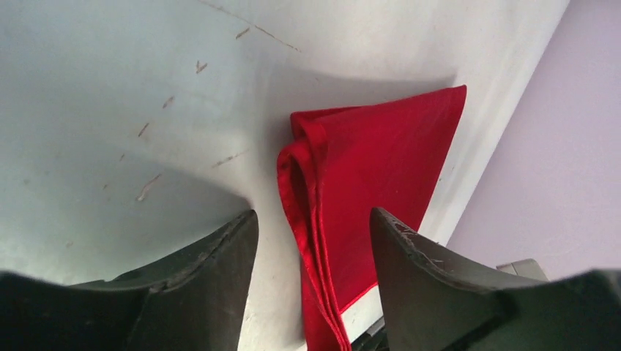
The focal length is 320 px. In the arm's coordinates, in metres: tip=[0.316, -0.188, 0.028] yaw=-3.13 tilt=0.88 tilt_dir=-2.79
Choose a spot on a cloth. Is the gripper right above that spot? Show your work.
Cloth: at (361, 162)
Spot straight below the gripper: (303, 211)
Offset right in the picture ≈ 0.064 m
Offset up in the picture ≈ -0.008 m, after correcting for the viewing angle (in raw pixels, the point is above the landing spot)
Picture right, in the arm's axes = (cos(yaw), sin(yaw)) = (cos(-3.13), sin(-3.13)) = (-1.000, -0.012)
Picture up, in the arm's axes = (-sin(yaw), cos(yaw)) = (0.012, -1.000)
Move = offset right * picture right + offset up * picture up = 0.064 * (-1.000, -0.012) + (-0.008) * (0.012, -1.000) = (-0.064, 0.007) m
New position = tip + move = (0.316, -0.188) + (-0.064, 0.007) = (0.252, -0.181) m
Length of the move = sqrt((-0.064)^2 + 0.007^2) = 0.064 m
Lined up (within 0.02 m)? 0.064 >= 0.02, so no
